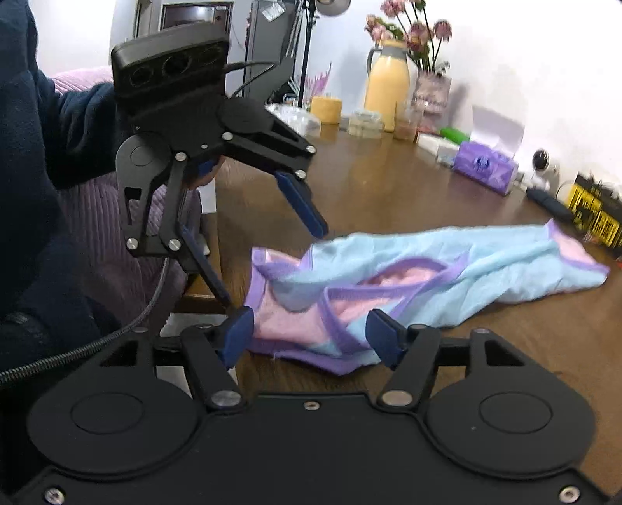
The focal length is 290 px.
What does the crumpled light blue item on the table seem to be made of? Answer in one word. Fabric
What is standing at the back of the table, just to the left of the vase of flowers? It is a yellow jug with a dark handle.
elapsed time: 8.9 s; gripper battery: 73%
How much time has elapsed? 8.9 seconds have elapsed.
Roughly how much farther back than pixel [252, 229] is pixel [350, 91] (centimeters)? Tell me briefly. In this image, pixel [350, 91] is behind pixel [252, 229] by roughly 153.8 cm.
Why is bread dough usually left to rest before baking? So that it can rise
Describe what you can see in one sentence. A crumpled light blue and pink cloth item with purple trim lies on a brown table in front of black grippers, with a yellow jug, flowers and a purple box further back and a person at the left.
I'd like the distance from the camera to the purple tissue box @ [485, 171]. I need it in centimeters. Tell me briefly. In camera coordinates, the purple tissue box @ [485, 171] has a depth of 53.0 cm.
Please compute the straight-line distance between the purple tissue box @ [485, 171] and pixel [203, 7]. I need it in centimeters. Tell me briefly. The Euclidean distance from the purple tissue box @ [485, 171] to pixel [203, 7] measures 476.4 cm.
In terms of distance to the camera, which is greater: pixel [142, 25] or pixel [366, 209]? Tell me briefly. Comparing pixel [366, 209] and pixel [142, 25], the more distant object is pixel [142, 25].
